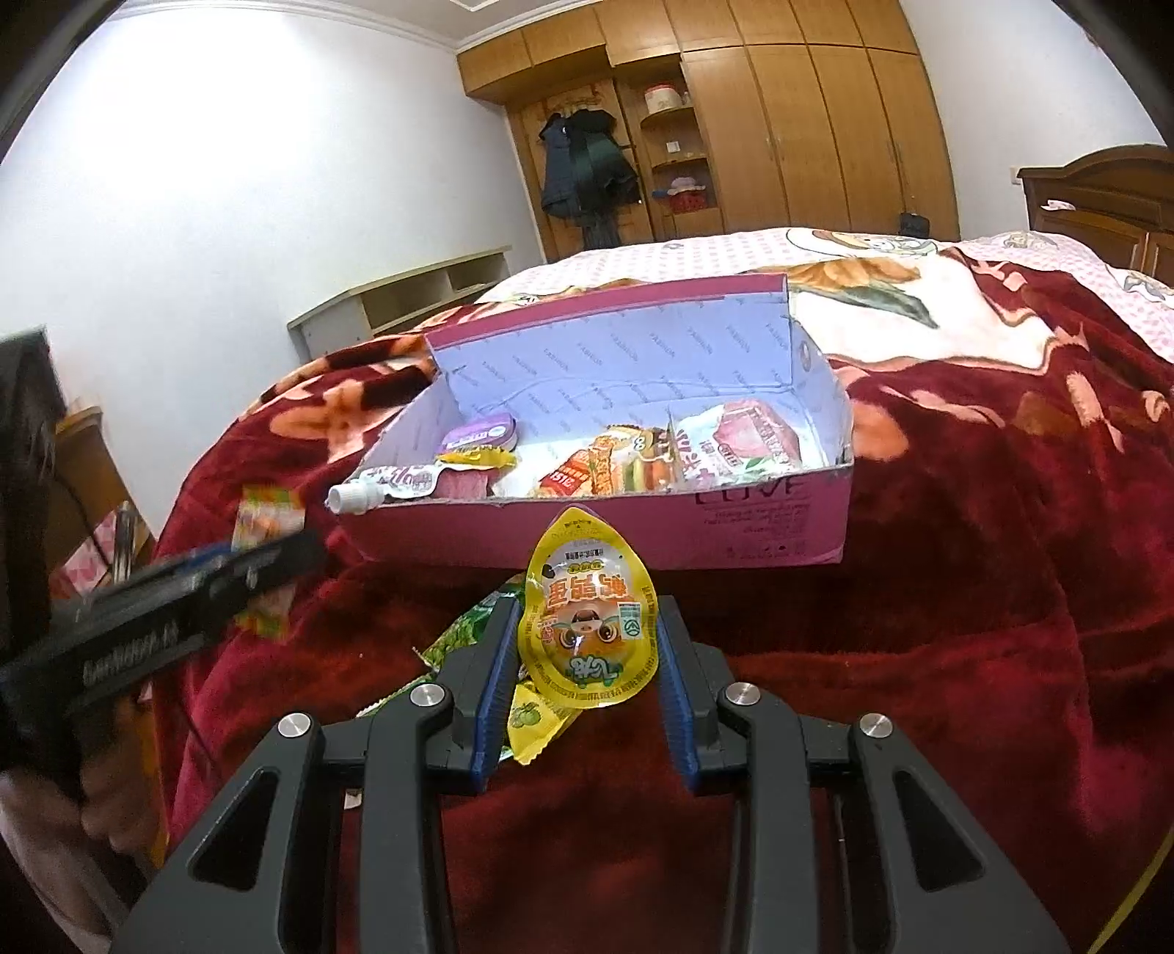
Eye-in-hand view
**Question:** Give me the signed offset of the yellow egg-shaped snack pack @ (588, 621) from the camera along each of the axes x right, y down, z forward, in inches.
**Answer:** [0.0, 1.2, 4.2]

